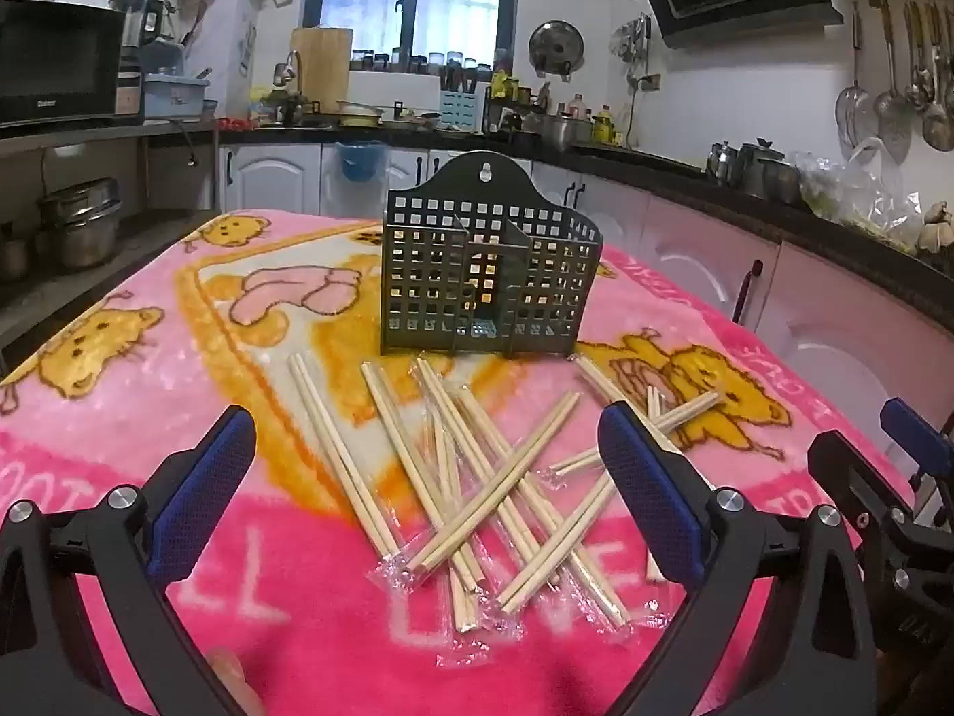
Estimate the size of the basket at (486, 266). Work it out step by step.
Real size: about 17.8 cm
Edges: (488, 351), (495, 152)
Size in pixels = sqrt((495 - 488)^2 + (351 - 152)^2) = 199 px
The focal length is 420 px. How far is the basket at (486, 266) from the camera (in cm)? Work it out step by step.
Distance from the camera = focal length * real size / size in pixels = 420 * 17.8 / 199 = 37.6 cm
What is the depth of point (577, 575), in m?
0.15
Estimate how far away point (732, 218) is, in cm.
52.6
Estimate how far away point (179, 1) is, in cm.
132.1
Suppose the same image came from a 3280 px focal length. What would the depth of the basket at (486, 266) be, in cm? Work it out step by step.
Distance from the camera = focal length * real size / size in pixels = 3280 * 17.8 / 199 = 293.4 cm
